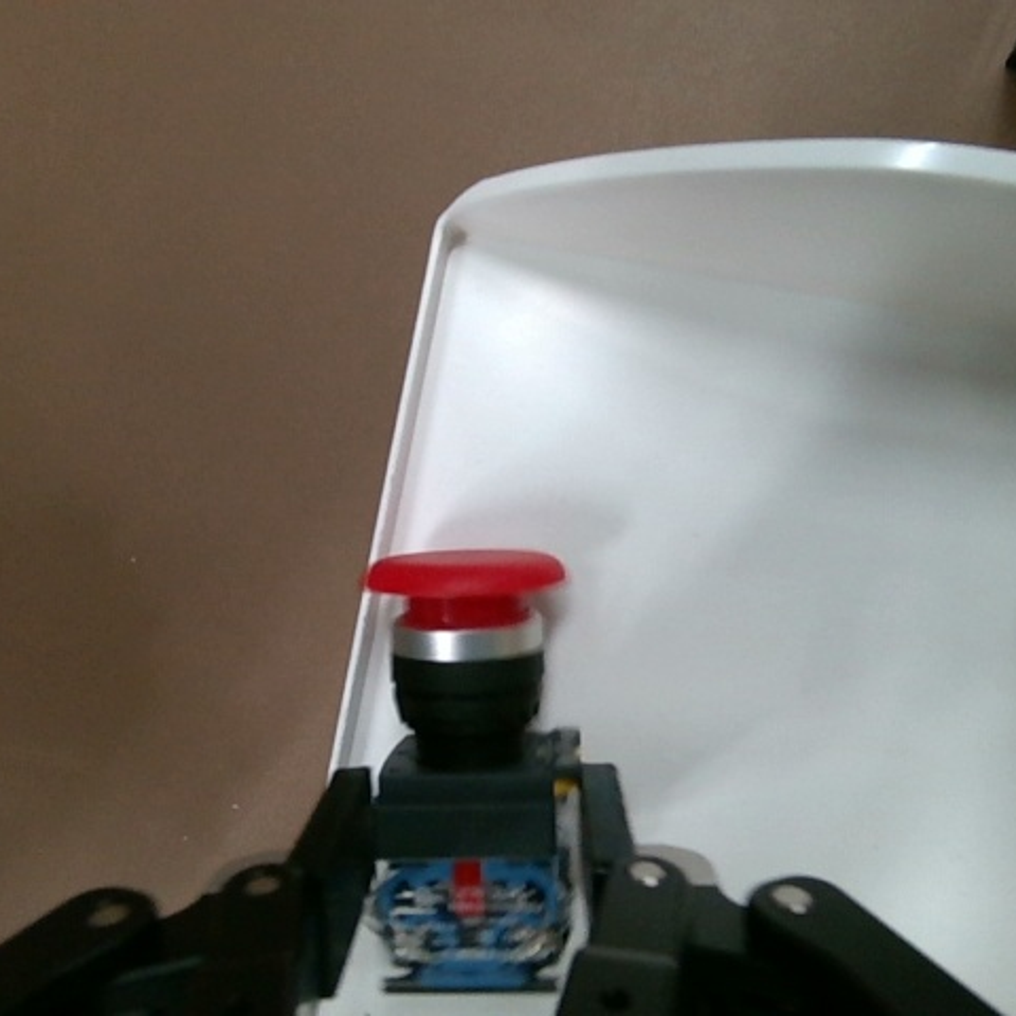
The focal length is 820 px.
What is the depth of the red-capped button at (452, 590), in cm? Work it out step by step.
Real size ≈ 3.1 cm
Endpoints: (369, 590), (545, 590)
Size in pixels = 545 − 369 = 176 px
Distance from the camera = focal length × real size / size in pixels = 820 × 3.1 / 176 = 14.4 cm
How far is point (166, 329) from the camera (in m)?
0.337
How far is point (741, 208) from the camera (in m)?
0.135
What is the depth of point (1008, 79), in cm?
31.2
